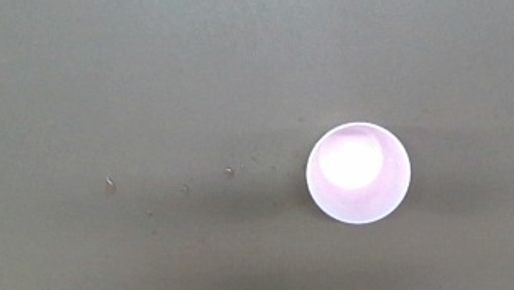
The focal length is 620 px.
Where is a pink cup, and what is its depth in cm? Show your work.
Position in the image: (360, 174)
Edges: (306, 173), (411, 173)
Span in pixels = 411 - 306 = 105 px
Physical span ≈ 8.6 cm
Distance from the camera = focal length × physical span / span in pixels = 620 × 8.6 / 105 = 50.8 cm
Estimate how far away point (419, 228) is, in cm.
55.0
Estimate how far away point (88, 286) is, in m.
0.55
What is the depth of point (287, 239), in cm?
54.8
